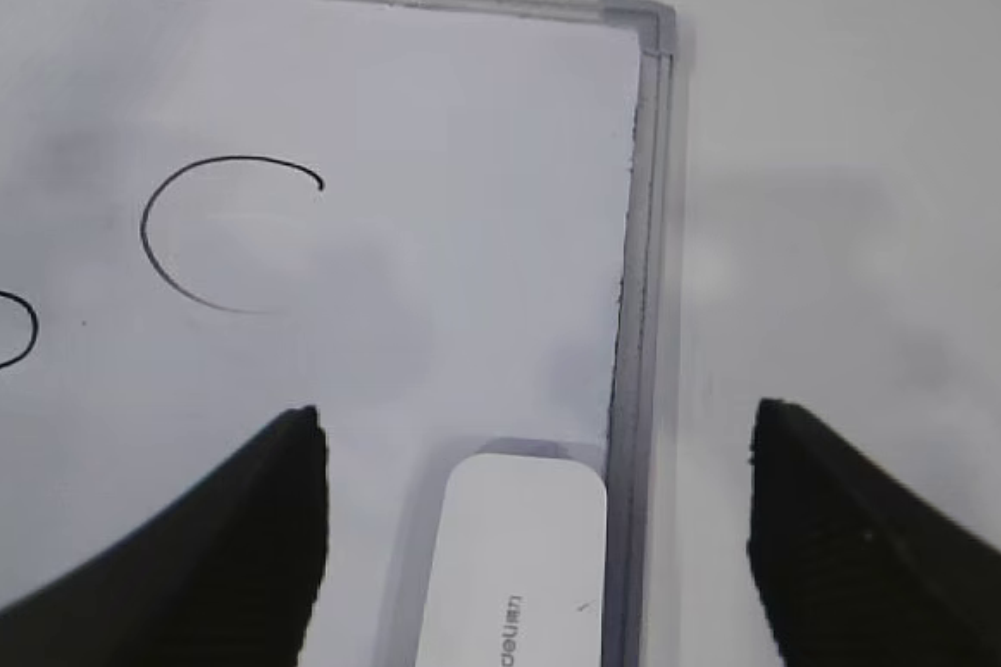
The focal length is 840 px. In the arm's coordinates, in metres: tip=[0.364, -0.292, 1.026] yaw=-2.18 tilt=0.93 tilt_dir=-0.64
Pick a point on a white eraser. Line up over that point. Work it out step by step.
White eraser: at (512, 623)
Going straight down, the gripper lands at: (506, 627)
Error right in the image ≈ 0.002 m
Error up in the image ≈ 0.001 m
Image right, in the arm's axes = (cos(yaw), sin(yaw)) = (cos(-2.18), sin(-2.18)) = (-0.572, -0.820)
Image up, in the arm's axes = (-sin(yaw), cos(yaw)) = (0.820, -0.572)
Move = error right · image right + error up · image up = 0.002 · (-0.572, -0.820) + 0.001 · (0.820, -0.572) = (0.000, -0.002) m
New position = tip + move = (0.364, -0.292) + (0.000, -0.002) = (0.364, -0.294) m
Length of the move = √(0.000² + (-0.002)²) = 0.002 m
Lined up to begin with (within 0.02 m)? 0.002 < 0.02, so yes
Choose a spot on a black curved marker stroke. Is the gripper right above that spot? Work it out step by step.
Black curved marker stroke: at (267, 159)
Going straight down, the gripper lands at: (506, 627)
Error right in the image ≈ -0.124 m
Error up in the image ≈ 0.238 m
Image right, in the arm's axes = (cos(yaw), sin(yaw)) = (cos(-2.18), sin(-2.18)) = (-0.572, -0.820)
Image up, in the arm's axes = (-sin(yaw), cos(yaw)) = (0.820, -0.572)
Move = error right · image right + error up · image up = -0.124 · (-0.572, -0.820) + 0.238 · (0.820, -0.572) = (0.266, -0.034) m
New position = tip + move = (0.364, -0.292) + (0.266, -0.034) = (0.630, -0.326) m
Length of the move = √(0.266² + (-0.034)²) = 0.268 m
Lined up (within 0.02 m)? 0.268 ≥ 0.02, so no
